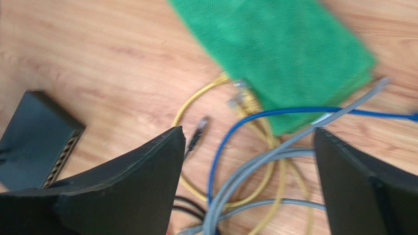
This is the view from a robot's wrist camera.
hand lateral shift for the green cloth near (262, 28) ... Right 1.5 centimetres.
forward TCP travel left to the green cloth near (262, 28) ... 20.3 centimetres.
